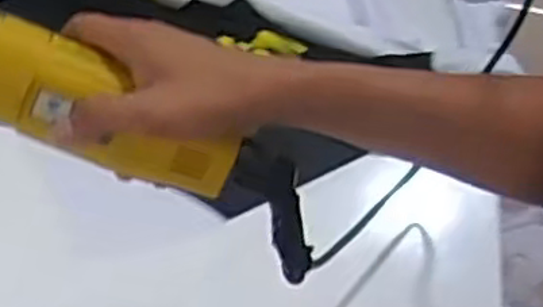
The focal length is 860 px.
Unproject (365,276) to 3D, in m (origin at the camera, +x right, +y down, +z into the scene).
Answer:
(0.080, 0.105, 0.745)

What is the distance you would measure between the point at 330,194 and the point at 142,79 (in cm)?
33.8

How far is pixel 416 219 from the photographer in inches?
30.50

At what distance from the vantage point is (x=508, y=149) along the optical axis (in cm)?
51.4

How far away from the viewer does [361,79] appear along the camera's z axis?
0.503 metres

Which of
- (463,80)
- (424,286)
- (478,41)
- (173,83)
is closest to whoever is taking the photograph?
(173,83)

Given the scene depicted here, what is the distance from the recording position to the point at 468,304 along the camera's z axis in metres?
0.753

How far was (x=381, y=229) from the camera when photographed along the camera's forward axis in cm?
76.6

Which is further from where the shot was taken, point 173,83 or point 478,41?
point 478,41

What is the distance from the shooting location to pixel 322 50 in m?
0.854

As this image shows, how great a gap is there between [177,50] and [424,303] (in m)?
0.364

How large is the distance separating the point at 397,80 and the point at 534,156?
0.303 feet

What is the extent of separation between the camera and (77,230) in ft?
2.409

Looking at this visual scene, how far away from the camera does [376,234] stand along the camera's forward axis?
30.10 inches

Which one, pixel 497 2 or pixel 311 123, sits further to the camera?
pixel 497 2

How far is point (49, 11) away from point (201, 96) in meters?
0.465

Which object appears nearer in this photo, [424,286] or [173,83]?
[173,83]

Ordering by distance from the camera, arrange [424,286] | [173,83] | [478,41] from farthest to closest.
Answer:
[478,41] > [424,286] > [173,83]

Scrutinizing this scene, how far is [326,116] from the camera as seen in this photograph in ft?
1.647

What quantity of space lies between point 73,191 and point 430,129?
1.128ft

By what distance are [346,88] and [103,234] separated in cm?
32.6

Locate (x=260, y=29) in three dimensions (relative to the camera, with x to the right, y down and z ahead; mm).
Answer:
(-11, -124, 851)

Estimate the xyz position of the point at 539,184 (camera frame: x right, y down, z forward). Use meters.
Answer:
(0.162, 0.019, 0.529)
